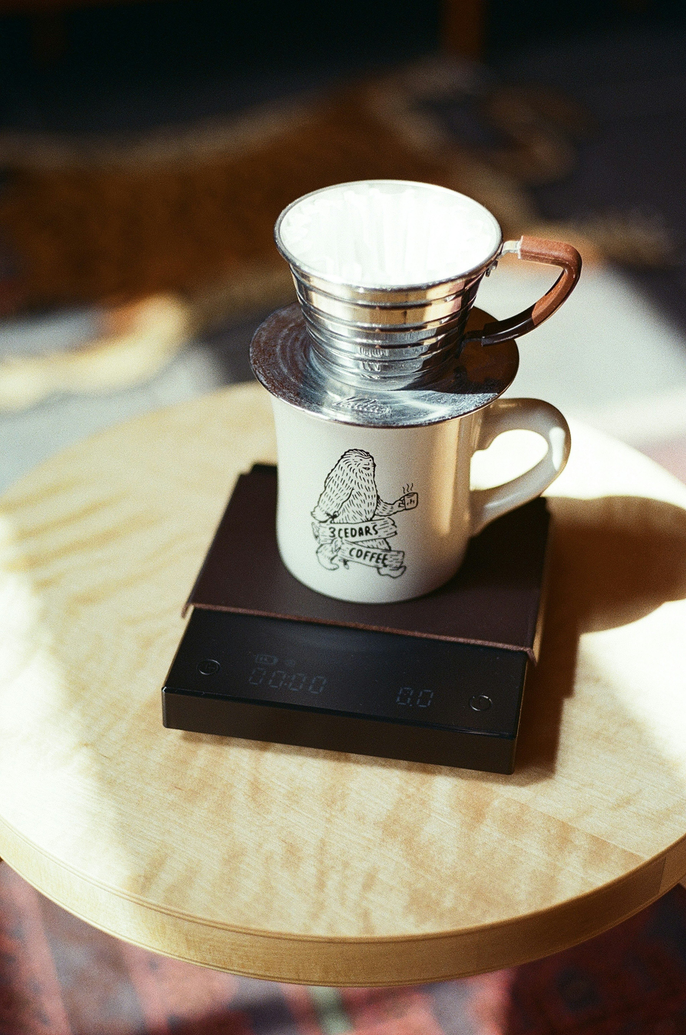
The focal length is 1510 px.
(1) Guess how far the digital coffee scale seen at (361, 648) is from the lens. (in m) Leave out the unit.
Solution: 0.684
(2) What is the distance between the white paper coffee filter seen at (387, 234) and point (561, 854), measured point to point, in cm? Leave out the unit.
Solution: 28.2
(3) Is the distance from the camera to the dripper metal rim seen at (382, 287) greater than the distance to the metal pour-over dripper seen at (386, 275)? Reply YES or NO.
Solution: NO
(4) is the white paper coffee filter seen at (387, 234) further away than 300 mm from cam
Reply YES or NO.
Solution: YES
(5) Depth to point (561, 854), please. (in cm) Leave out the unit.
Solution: 63.0
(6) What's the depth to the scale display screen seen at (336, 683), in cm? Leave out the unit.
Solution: 66.7
